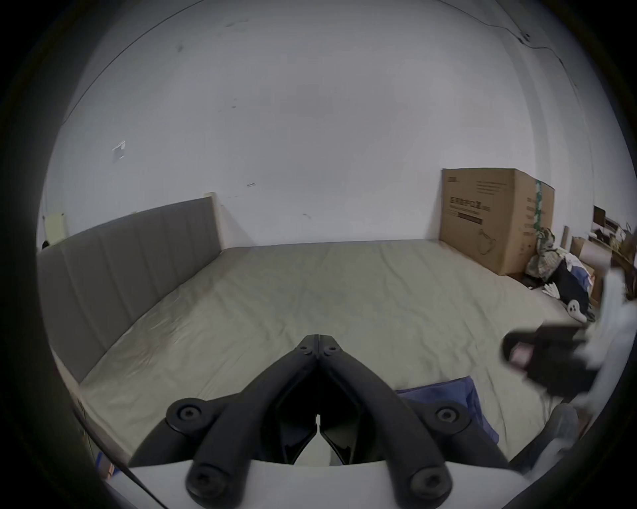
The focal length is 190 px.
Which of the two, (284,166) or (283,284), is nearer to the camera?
(283,284)

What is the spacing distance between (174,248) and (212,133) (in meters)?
0.797

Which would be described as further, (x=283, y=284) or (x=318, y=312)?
(x=283, y=284)

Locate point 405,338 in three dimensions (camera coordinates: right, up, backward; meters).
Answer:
(0.206, -0.198, -0.390)

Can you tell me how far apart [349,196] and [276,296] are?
0.767 m

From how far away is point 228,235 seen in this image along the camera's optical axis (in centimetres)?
116.5

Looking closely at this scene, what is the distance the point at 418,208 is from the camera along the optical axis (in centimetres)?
111.4

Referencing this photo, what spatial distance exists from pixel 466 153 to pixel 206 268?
1829 mm

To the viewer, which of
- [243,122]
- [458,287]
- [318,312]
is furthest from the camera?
[243,122]

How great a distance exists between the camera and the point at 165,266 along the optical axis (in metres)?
0.617

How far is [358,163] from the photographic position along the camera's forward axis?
3.359 feet

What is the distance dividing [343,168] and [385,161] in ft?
0.870

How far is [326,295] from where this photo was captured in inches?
23.59

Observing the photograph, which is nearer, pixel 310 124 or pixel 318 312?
pixel 318 312

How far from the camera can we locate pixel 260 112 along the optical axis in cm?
89.6

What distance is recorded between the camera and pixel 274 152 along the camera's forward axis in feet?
3.265

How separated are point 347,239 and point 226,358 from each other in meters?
0.979

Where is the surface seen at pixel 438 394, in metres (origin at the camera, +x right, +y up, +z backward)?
(0.206, -0.240, -0.219)

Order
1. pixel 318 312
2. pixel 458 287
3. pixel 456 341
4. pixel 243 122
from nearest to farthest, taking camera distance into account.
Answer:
pixel 456 341, pixel 318 312, pixel 458 287, pixel 243 122

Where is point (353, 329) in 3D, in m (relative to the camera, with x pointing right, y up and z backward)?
(0.085, -0.186, -0.439)

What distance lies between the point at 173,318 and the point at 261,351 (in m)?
0.349

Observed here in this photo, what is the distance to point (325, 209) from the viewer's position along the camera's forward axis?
1.122 metres

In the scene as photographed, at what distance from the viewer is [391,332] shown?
16.36 inches
